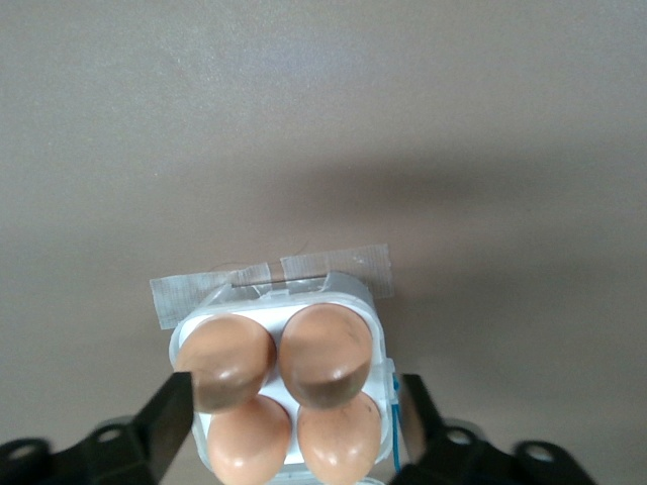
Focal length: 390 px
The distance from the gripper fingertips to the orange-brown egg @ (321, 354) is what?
0.023 meters
